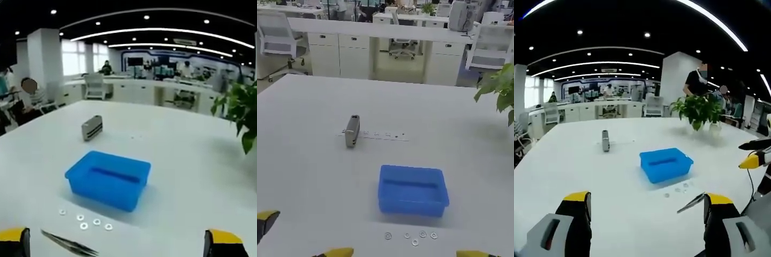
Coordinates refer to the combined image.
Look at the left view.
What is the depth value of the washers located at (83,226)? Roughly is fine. 25 cm
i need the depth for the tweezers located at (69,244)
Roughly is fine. 20 cm
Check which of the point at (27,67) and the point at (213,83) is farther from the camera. the point at (27,67)
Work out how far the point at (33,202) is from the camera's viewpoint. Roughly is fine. 29 cm
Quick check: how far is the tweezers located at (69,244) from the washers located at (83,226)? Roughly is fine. 5 cm
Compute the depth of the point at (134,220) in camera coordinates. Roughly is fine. 27 cm
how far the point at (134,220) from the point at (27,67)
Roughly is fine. 518 cm
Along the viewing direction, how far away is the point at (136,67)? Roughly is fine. 539 cm
